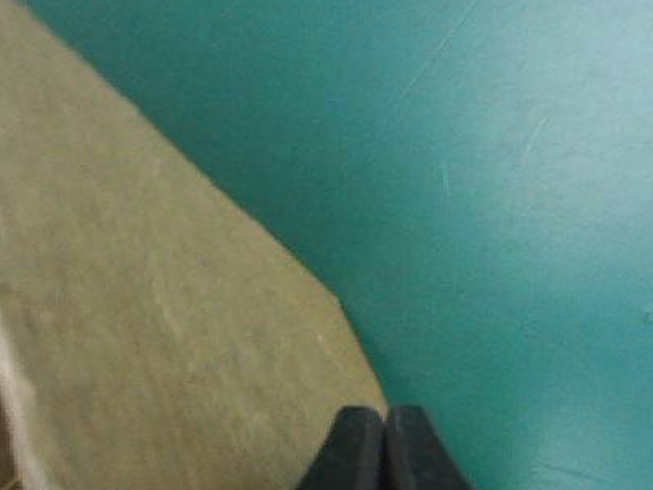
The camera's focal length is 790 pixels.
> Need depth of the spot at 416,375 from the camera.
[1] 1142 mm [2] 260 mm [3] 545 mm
[2]
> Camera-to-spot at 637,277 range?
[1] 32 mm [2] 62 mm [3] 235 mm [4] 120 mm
[3]
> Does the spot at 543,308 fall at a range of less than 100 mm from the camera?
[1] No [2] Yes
[1]
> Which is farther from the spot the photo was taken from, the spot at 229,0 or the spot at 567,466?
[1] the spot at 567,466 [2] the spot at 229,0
[2]
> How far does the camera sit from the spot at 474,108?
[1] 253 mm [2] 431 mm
[1]
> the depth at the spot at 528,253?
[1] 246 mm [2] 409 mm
[1]
